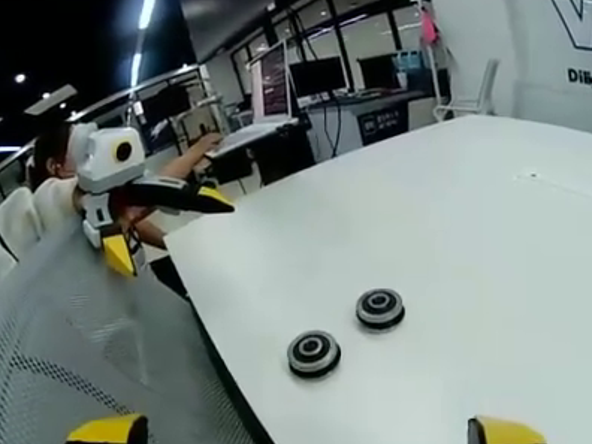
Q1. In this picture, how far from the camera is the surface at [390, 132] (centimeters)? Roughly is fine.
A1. 238 cm

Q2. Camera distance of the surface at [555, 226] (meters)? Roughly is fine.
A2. 0.32 m

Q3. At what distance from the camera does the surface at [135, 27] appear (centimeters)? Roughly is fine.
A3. 332 cm

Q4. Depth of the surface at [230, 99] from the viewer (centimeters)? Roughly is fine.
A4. 500 cm

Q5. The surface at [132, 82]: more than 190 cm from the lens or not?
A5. Yes

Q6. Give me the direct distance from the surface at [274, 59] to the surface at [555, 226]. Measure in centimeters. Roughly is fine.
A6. 83 cm

